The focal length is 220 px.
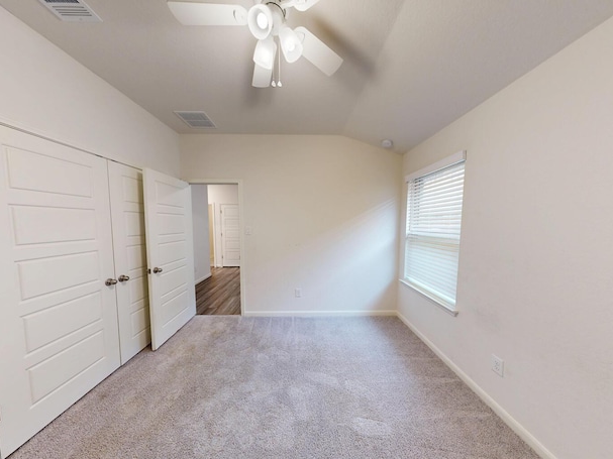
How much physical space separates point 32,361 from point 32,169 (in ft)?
3.97

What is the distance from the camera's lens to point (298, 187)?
2.99m

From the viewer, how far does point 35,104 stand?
54.9 inches

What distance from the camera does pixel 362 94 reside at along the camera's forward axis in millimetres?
2000

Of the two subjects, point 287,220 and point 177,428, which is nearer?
point 177,428

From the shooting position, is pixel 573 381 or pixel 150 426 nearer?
pixel 573 381

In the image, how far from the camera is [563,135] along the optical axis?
1.18 m

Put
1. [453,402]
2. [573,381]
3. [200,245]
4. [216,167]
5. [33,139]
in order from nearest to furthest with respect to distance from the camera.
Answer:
[573,381]
[33,139]
[453,402]
[216,167]
[200,245]

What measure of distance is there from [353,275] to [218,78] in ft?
8.83

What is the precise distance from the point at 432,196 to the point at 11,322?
3447mm

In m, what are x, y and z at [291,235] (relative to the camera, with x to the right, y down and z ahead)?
(-0.21, 0.09, 3.02)

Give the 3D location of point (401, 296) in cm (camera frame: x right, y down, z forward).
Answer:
(131, 93, 299)

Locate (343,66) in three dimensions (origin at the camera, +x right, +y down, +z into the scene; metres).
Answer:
(0.28, -1.22, 1.65)

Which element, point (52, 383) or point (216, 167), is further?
point (216, 167)

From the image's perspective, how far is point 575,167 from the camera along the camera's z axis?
113 cm

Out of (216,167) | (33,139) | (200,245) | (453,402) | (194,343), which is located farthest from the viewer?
(200,245)

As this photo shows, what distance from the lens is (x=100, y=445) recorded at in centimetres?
129

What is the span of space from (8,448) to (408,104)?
3632mm

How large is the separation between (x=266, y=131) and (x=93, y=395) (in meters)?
3.07

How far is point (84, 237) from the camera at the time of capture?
5.46 ft

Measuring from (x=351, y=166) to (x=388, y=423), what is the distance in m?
2.68

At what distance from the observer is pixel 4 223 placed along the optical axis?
3.99 feet

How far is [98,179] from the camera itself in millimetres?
1787
